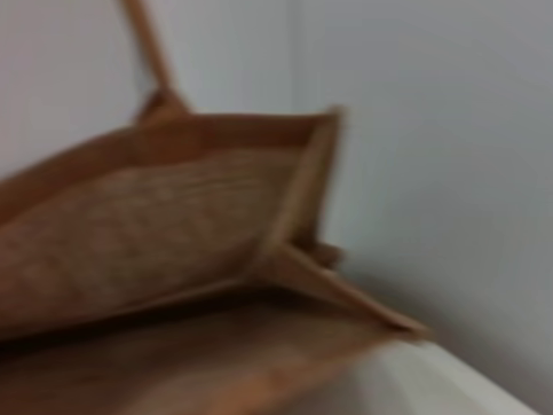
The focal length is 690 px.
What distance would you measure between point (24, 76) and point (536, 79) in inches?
24.90

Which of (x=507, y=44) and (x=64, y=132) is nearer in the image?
(x=507, y=44)

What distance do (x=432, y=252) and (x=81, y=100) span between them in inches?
21.14

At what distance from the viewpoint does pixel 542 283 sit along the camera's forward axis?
0.454m

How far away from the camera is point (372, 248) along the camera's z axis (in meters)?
0.599

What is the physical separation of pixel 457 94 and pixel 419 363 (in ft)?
0.628

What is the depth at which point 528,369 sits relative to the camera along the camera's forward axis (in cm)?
49.0

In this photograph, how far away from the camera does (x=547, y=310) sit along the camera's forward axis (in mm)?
457

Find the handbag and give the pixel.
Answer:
(115, 266)

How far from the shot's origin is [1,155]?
0.864 meters

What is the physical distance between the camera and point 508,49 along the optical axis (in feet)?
1.362

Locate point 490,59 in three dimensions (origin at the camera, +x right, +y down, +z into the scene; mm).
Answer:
(131, -91, 428)

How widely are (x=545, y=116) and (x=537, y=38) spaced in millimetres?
45

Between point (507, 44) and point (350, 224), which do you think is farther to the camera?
point (350, 224)

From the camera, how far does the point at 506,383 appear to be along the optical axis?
0.512m

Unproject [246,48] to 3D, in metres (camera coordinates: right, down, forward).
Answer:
(-0.028, -0.149, 0.647)

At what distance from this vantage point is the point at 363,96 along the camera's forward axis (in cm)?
53.8
